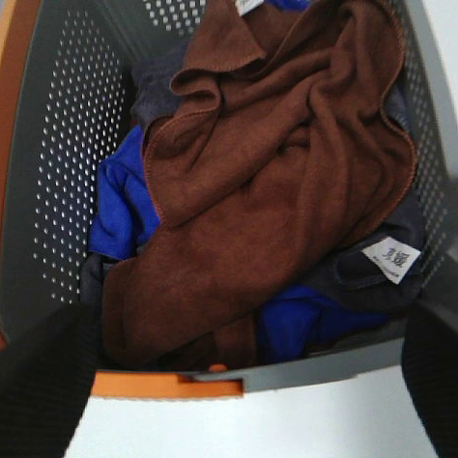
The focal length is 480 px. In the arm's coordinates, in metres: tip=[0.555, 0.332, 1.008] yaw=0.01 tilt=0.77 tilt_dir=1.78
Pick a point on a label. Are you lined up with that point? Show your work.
Label: at (391, 259)
Where the gripper would land if lowered vertically: (281, 363)
Offset right in the picture ≈ 0.064 m
Offset up in the picture ≈ 0.075 m
Picture right, in the arm's axes = (cos(yaw), sin(yaw)) = (cos(0.01), sin(0.01)) = (1.000, 0.010)
Picture up, in the arm's axes = (-sin(yaw), cos(yaw)) = (-0.010, 1.000)
Move = offset right * picture right + offset up * picture up = 0.064 * (1.000, 0.010) + 0.075 * (-0.010, 1.000) = (0.063, 0.076) m
New position = tip + move = (0.555, 0.332) + (0.063, 0.076) = (0.618, 0.408) m
Distance to move = sqrt(0.063^2 + 0.076^2) = 0.099 m
Lined up (within 0.02 m)? 0.099 >= 0.02, so no
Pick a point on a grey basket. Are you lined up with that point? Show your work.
Grey basket: at (57, 164)
Where the gripper would land if lowered vertically: (281, 363)
Offset right in the picture ≈ -0.163 m
Offset up in the picture ≈ 0.140 m
Picture right, in the arm's axes = (cos(yaw), sin(yaw)) = (cos(0.01), sin(0.01)) = (1.000, 0.010)
Picture up, in the arm's axes = (-sin(yaw), cos(yaw)) = (-0.010, 1.000)
Move = offset right * picture right + offset up * picture up = -0.163 * (1.000, 0.010) + 0.140 * (-0.010, 1.000) = (-0.164, 0.138) m
New position = tip + move = (0.555, 0.332) + (-0.164, 0.138) = (0.391, 0.470) m
Distance to move = sqrt((-0.164)^2 + 0.138^2) = 0.214 m
Lined up (within 0.02 m)? 0.214 >= 0.02, so no
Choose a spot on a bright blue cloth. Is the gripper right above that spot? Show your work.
Bright blue cloth: at (120, 217)
Where the gripper would land if lowered vertically: (281, 363)
Offset right in the picture ≈ -0.135 m
Offset up in the picture ≈ 0.116 m
Picture right, in the arm's axes = (cos(yaw), sin(yaw)) = (cos(0.01), sin(0.01)) = (1.000, 0.010)
Picture up, in the arm's axes = (-sin(yaw), cos(yaw)) = (-0.010, 1.000)
Move = offset right * picture right + offset up * picture up = -0.135 * (1.000, 0.010) + 0.116 * (-0.010, 1.000) = (-0.136, 0.115) m
New position = tip + move = (0.555, 0.332) + (-0.136, 0.115) = (0.419, 0.447) m
Distance to move = sqrt((-0.136)^2 + 0.115^2) = 0.178 m
Lined up (within 0.02 m)? 0.178 >= 0.02, so no
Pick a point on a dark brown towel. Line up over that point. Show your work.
Dark brown towel: at (270, 184)
Where the gripper would land if lowered vertically: (281, 363)
Offset right in the picture ≈ -0.014 m
Offset up in the picture ≈ 0.121 m
Picture right, in the arm's axes = (cos(yaw), sin(yaw)) = (cos(0.01), sin(0.01)) = (1.000, 0.010)
Picture up, in the arm's axes = (-sin(yaw), cos(yaw)) = (-0.010, 1.000)
Move = offset right * picture right + offset up * picture up = -0.014 * (1.000, 0.010) + 0.121 * (-0.010, 1.000) = (-0.015, 0.121) m
New position = tip + move = (0.555, 0.332) + (-0.015, 0.121) = (0.540, 0.453) m
Distance to move = sqrt((-0.015)^2 + 0.121^2) = 0.122 m
Lined up before moving (within 0.02 m)? 0.122 >= 0.02, so no
